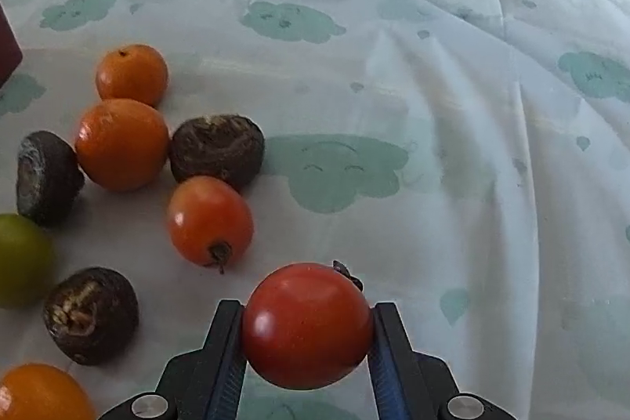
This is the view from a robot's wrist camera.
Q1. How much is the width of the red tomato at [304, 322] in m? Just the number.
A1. 0.03

